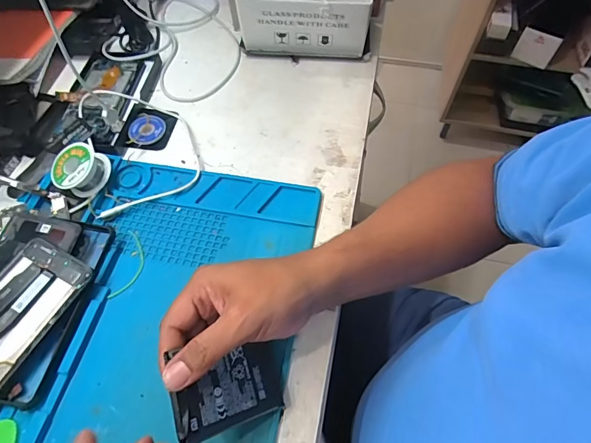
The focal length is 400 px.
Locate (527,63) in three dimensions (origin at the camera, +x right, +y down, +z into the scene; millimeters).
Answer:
(648, -444, 1098)

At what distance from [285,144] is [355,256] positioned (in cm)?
21.2

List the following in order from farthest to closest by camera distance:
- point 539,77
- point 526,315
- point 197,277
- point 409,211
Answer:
1. point 539,77
2. point 409,211
3. point 197,277
4. point 526,315

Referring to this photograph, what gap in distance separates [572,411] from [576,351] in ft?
0.095

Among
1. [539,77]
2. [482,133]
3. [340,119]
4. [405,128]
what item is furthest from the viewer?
[405,128]

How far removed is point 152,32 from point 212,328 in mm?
526

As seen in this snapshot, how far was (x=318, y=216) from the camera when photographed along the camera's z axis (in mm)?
440

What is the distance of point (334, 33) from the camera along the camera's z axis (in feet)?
1.750

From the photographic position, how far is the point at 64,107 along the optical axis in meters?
0.516

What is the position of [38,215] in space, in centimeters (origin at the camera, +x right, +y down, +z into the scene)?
(-27.3, -0.7, 42.0)

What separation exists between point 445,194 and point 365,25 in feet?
0.904

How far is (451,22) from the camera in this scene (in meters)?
1.473

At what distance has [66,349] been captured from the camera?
1.197 feet

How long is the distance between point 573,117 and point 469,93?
0.305 metres

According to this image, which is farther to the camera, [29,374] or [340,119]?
[340,119]

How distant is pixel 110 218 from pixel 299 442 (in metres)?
0.289

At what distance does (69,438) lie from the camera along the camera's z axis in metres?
0.338

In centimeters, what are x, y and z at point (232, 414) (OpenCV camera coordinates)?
(-4.7, 14.4, 31.4)

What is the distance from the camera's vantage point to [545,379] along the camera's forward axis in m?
0.228

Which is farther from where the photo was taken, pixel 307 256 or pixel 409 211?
pixel 409 211

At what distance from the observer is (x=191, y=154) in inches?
18.99

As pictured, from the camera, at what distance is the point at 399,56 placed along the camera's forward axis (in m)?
1.643

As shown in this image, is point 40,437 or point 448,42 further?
point 448,42
